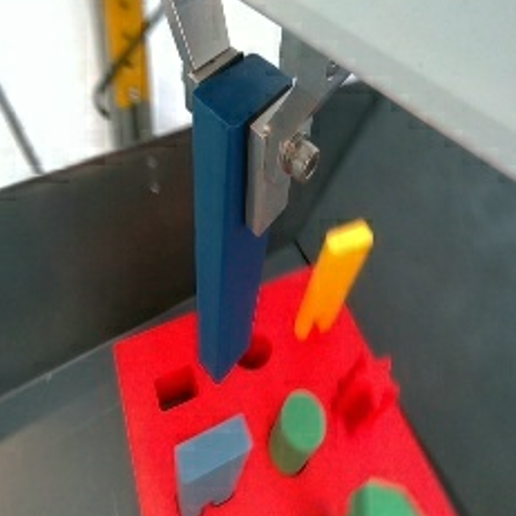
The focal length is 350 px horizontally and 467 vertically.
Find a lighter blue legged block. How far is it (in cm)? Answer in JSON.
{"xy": [208, 465], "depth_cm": 18.3}
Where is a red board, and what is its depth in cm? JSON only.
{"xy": [159, 369], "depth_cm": 31.1}
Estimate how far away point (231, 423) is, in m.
0.20
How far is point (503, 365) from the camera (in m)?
0.32
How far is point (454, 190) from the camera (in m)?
0.36
